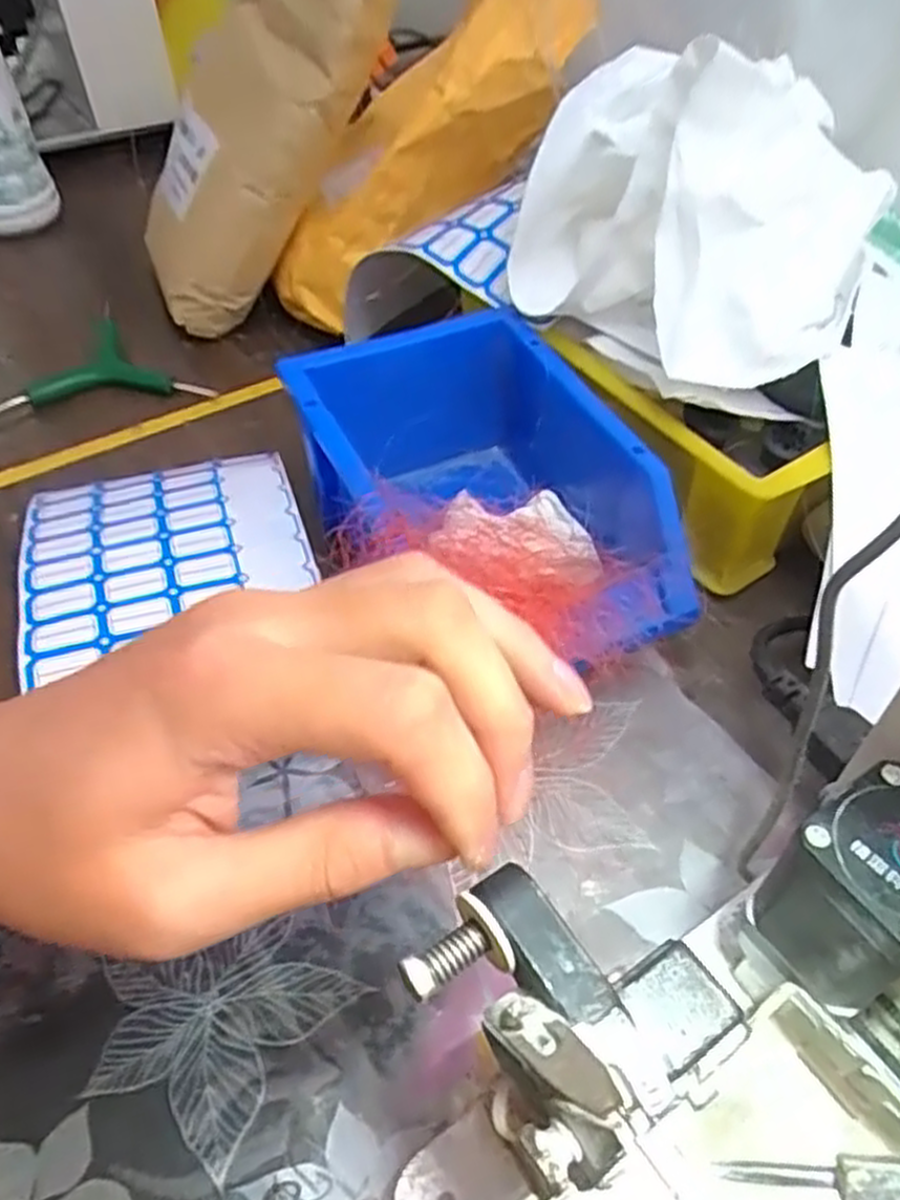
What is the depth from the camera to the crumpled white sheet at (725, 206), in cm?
38.0
